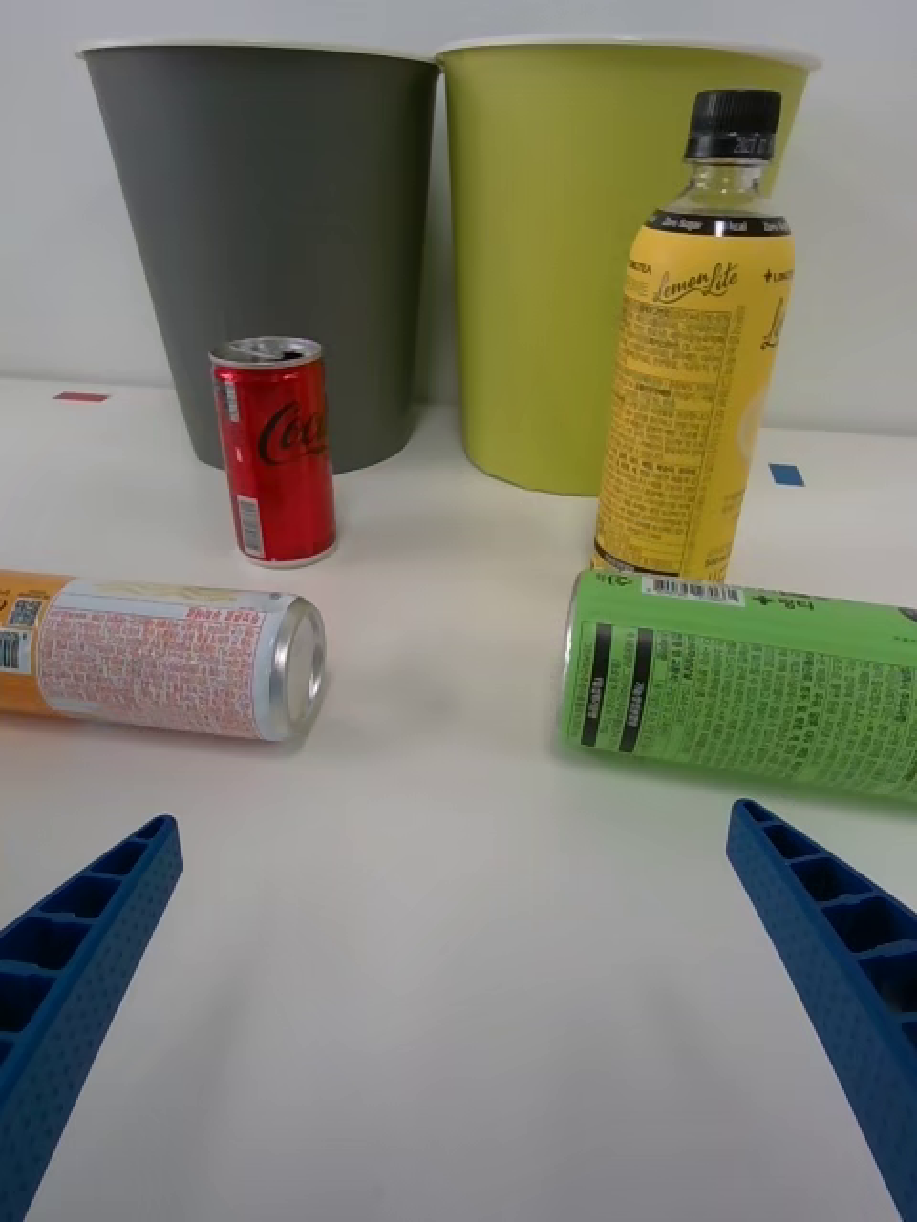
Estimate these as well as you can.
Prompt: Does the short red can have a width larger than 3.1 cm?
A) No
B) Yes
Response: B)

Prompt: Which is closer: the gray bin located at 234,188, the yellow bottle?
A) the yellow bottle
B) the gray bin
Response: A)

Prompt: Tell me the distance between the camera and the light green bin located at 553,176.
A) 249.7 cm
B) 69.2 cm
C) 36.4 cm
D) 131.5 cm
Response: C)

